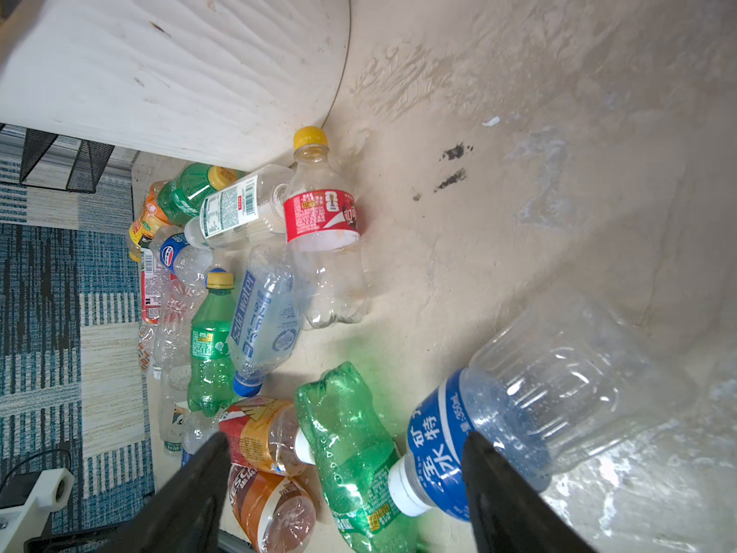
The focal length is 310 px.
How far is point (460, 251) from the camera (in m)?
0.217
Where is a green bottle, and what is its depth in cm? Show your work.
Position in the image: (349, 440)
Edge pixels: (321, 483), (397, 449)
Size in pixels = √((397 - 321)² + (483 - 449)²) = 83 px
True size ≈ 5.7 cm
Depth = focal length · true size / size in pixels = 310 · 5.7 / 83 = 21.3 cm
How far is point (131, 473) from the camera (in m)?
0.679
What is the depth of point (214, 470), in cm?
8.4
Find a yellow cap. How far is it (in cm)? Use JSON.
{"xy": [309, 135], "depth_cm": 26.2}
